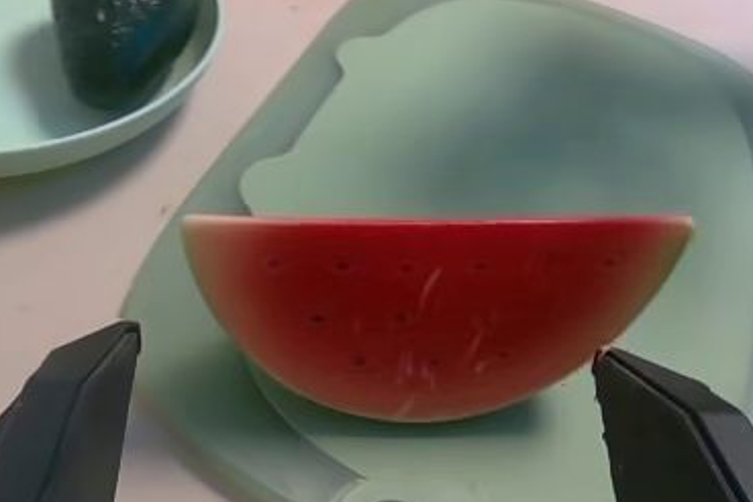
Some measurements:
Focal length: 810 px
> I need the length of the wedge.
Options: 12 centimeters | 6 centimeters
12 centimeters
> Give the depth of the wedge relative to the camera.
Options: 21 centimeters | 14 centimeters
21 centimeters
